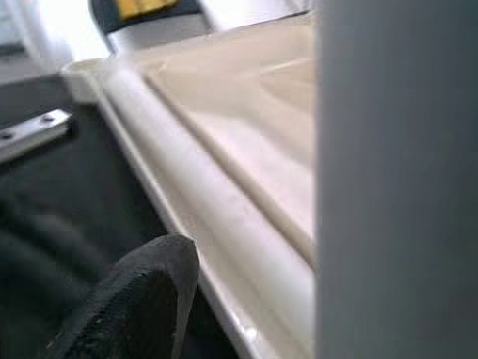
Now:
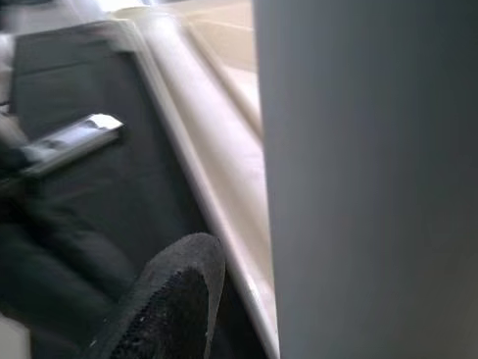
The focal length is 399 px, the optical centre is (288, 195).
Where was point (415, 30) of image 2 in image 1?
out of view
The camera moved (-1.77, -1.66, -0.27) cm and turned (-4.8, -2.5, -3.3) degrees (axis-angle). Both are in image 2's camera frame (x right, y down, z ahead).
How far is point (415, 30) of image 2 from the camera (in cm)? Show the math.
Same point in image 1: out of view, so can't triangulate
Depth by eye: about 3.3 cm
